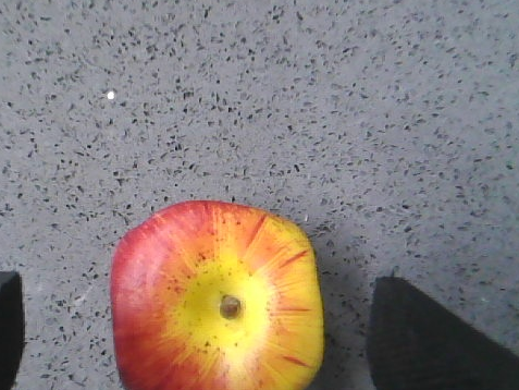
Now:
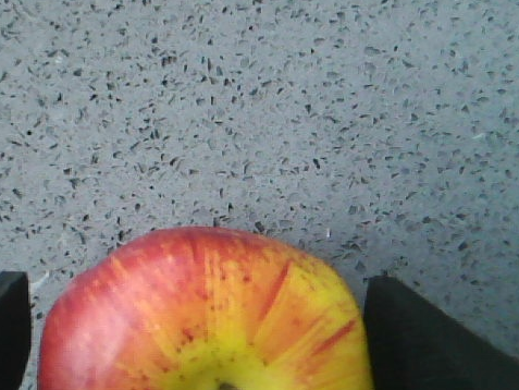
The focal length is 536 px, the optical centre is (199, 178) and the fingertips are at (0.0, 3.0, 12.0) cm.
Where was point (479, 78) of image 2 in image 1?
[417, 106]
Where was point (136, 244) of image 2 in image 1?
[170, 206]
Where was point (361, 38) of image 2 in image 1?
[328, 78]
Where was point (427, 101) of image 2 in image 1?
[378, 123]
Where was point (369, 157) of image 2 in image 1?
[335, 163]
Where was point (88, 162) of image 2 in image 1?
[131, 167]
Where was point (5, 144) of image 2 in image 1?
[72, 154]
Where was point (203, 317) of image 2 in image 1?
[211, 245]
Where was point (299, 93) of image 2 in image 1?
[283, 117]
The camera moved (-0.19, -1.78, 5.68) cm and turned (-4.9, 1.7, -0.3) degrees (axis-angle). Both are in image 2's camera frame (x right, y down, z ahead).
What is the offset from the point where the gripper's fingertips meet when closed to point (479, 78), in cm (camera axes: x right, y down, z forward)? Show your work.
Match in image 1: (417, 106)
Lens distortion: small
Corrected for the turn = (417, 106) rotated by (4.9, -1.7, 0.3) degrees = (402, 61)
Disparity in x = 402 − 479 = -77 px
Pixels from centre = 402 − 199 = 203 px
Depth = (focal length × move right − pixels from centre × move ahead) / disparity = (536 × (-0.19) − 203 × 5.68) / (-77) = (-101.84 − 1153.04) / (-77) = -1254.88 / (-77) = 16.3 cm
Right of the camera = (x − centre x) × depth / focal length = (479 − 199) × 16.3 / 536 = 8.5 cm
Down from the camera = (y − centre y) × depth / focal length = (78 − 178) × 16.3 / 536 = -3.0 cm
From the fingertips = (right, down, depth) − fingertips = (8.5, -3.0, 16.3) − (0.0, 3.0, 12.0) = (8.5, -6.0, 4.3) cm
Between the fingers? no
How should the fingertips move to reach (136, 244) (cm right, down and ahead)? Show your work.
Match in image 1: (170, 206)
Lens distortion: small
Corrected for the turn = (170, 206) rotated by (4.9, -1.7, 0.3) degrees = (154, 160)
Disparity in y = 160 − 244 = -84 px
Pixels from centre = 160 − 178 = -18 px
Depth = (focal length × move down − pixels from centre × move ahead) / disparity = (536 × (-1.78) − (-18) × 5.68) / (-84) = (-954.08 − (-102.24)) / (-84) = -851.84 / (-84) = 10.1 cm
Right of the camera = (x − centre x) × depth / focal length = (136 − 199) × 10.1 / 536 = -1.2 cm
Down from the camera = (y − centre y) × depth / focal length = (244 − 178) × 10.1 / 536 = 1.2 cm
From the fingertips = (right, down, depth) − fingertips = (-1.2, 1.2, 10.1) − (0.0, 3.0, 12.0) = (-1.2, -1.8, -1.9) cm
Between the fingers? no
